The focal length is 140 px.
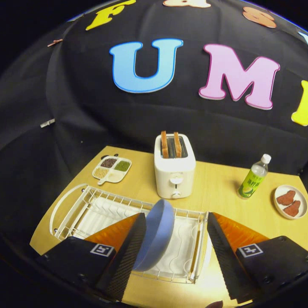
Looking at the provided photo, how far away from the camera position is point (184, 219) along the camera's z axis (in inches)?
14.82

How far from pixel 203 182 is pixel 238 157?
0.976 ft

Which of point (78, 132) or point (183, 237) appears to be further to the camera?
point (78, 132)

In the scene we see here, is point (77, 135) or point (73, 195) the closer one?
point (73, 195)

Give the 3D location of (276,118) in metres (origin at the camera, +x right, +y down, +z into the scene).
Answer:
(0.569, -0.214, 0.457)

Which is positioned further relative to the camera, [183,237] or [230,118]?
[230,118]

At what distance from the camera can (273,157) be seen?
0.58m

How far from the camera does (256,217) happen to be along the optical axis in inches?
13.53

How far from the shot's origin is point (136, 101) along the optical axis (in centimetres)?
60.6

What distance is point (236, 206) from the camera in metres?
0.40

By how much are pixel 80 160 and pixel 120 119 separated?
0.46m

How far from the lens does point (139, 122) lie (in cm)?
66.7

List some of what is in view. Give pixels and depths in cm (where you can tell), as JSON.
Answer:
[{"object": "white wire dish rack", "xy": [91, 209]}, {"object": "white four-compartment dish", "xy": [111, 169], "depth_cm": 60.3}, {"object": "white two-slot toaster", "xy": [174, 171], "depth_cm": 38.1}, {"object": "round light-blue plate", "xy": [156, 239]}, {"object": "green label", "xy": [252, 179], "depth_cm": 36.4}, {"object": "small white round plate", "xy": [290, 202], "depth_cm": 32.8}]

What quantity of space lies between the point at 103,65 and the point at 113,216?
2.418ft

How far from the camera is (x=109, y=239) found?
0.284 ft

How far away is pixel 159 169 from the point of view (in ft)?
1.27

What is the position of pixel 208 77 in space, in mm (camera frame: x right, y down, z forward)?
(201, -362, 463)

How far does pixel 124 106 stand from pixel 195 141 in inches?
15.67
